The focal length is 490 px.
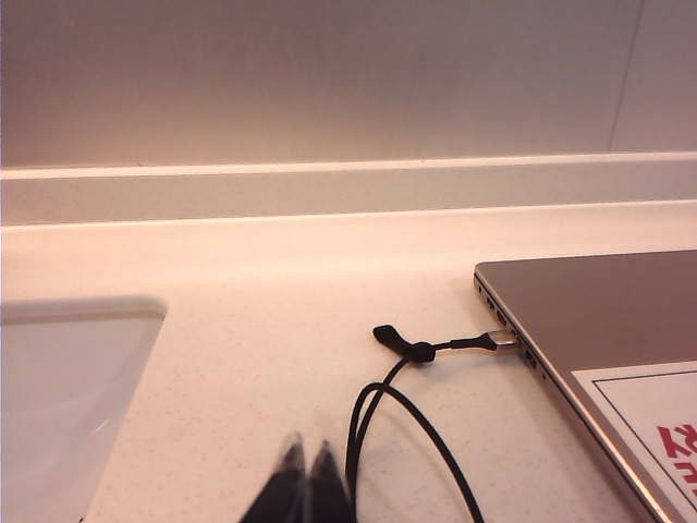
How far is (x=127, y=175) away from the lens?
0.475 metres

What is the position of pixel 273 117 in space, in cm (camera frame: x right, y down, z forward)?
(-8.2, -14.2, 48.3)

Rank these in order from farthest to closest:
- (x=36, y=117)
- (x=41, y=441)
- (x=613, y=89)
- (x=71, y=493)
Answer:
(x=613, y=89), (x=36, y=117), (x=41, y=441), (x=71, y=493)

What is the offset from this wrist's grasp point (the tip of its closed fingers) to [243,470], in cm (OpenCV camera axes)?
(-4.3, 5.7, 13.3)

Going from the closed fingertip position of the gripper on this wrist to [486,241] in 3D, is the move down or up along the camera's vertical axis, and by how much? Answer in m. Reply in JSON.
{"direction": "up", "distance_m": 0.058}

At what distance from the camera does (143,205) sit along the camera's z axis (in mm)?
487

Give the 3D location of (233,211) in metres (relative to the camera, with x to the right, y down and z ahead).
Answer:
(-0.126, -0.052, 0.502)

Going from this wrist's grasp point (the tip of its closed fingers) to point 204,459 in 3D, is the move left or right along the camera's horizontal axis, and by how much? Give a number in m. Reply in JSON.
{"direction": "left", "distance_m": 0.063}

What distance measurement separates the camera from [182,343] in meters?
0.315

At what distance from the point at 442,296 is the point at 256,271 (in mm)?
151

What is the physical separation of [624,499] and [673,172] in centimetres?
45.4

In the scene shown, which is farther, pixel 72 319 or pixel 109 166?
pixel 109 166

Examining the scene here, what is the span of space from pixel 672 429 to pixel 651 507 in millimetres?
48

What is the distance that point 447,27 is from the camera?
46.6cm

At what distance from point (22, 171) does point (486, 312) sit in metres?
0.446

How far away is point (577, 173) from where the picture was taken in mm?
533

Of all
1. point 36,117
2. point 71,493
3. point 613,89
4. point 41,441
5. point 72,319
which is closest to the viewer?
point 71,493

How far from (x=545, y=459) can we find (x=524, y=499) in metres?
0.028

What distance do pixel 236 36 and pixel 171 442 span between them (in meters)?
0.356

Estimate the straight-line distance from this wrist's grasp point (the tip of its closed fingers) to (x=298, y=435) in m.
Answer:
0.161

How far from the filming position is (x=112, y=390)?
278mm

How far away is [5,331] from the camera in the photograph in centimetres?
32.9

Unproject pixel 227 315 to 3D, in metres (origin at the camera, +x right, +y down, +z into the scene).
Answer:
(-0.091, 0.037, 0.345)

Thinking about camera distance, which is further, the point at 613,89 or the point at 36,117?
the point at 613,89

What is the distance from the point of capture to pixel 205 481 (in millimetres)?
223

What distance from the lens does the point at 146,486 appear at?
0.221m

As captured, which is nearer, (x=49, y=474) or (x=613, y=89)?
(x=49, y=474)
